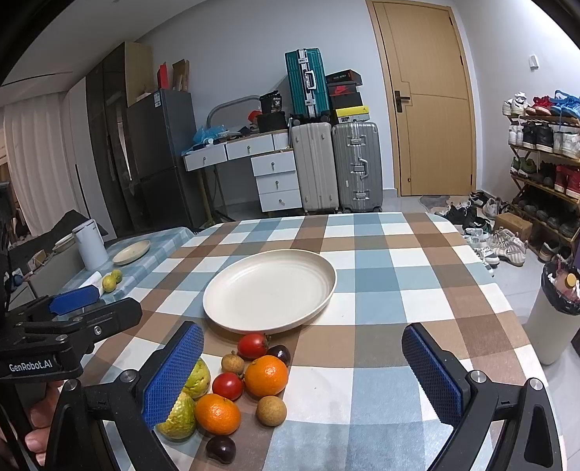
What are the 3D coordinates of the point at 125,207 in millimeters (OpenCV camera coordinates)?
(-1912, -372, 2316)

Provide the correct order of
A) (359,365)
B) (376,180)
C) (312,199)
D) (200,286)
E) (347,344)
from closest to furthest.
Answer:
(359,365), (347,344), (200,286), (376,180), (312,199)

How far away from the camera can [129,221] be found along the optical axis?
94.57 inches

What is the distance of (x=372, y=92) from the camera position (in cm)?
188.7

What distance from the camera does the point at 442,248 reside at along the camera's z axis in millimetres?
388

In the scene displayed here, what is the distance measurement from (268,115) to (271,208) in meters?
0.787

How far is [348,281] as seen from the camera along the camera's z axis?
1.149 feet

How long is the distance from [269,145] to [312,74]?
67.3 cm

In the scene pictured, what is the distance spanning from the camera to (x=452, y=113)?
1.774m

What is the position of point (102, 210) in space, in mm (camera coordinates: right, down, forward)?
(-2418, -388, 2398)

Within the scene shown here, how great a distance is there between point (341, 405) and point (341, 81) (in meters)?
2.082

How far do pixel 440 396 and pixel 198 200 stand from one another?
7.938 feet

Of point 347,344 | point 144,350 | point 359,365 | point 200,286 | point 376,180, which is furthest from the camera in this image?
point 376,180

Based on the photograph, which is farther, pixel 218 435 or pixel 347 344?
pixel 347 344

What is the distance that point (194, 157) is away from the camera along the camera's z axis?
6.189ft

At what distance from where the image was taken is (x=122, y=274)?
70.2 cm

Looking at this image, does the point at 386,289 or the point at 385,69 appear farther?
the point at 385,69

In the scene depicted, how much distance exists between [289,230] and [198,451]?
49.2 cm

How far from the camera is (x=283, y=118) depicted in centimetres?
178.1

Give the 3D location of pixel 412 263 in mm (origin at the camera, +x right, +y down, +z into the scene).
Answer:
(205, 43, 365)

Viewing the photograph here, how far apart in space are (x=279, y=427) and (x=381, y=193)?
186.2 centimetres

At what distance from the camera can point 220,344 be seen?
27.2 cm

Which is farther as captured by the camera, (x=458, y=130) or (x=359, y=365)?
(x=458, y=130)
